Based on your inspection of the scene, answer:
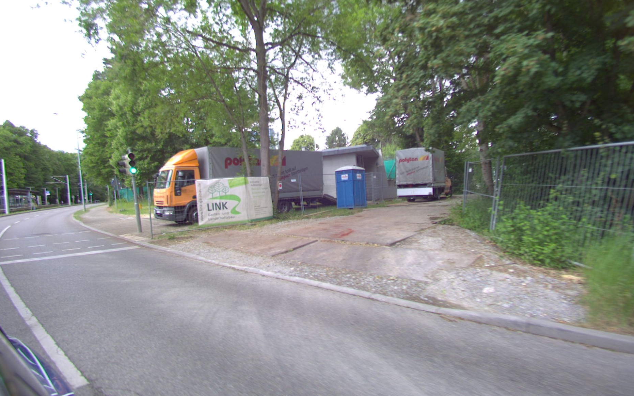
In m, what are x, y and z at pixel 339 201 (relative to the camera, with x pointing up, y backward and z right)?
(-0.23, -21.28, 1.41)

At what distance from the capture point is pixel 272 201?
1446 cm

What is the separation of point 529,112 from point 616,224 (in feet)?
7.64

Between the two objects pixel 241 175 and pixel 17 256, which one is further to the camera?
pixel 241 175

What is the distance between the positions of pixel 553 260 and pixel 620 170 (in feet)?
5.60

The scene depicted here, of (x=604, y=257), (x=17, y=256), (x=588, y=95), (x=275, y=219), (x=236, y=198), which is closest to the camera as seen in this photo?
(x=604, y=257)

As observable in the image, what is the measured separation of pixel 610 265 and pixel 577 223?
1.96 meters

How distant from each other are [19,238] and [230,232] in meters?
9.77

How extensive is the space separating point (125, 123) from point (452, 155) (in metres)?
30.0

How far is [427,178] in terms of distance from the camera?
19639 millimetres

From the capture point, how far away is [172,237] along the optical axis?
11361 millimetres

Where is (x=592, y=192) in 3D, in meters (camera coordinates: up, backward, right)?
(0.10, -5.85, 4.65)

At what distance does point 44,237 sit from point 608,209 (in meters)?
18.1

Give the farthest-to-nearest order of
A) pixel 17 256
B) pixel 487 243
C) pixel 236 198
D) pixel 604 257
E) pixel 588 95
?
pixel 236 198 → pixel 17 256 → pixel 487 243 → pixel 588 95 → pixel 604 257

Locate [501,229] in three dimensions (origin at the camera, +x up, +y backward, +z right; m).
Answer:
(-0.68, -7.71, 4.12)

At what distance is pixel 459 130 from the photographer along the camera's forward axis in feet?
81.4

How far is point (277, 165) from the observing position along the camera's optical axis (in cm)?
1527

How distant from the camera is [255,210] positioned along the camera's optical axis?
13337 millimetres

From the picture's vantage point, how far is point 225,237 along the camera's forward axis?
403 inches

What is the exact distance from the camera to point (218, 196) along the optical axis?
41.6 feet

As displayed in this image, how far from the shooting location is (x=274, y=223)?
509 inches

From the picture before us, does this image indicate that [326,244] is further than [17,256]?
No

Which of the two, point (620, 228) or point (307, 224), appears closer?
point (620, 228)
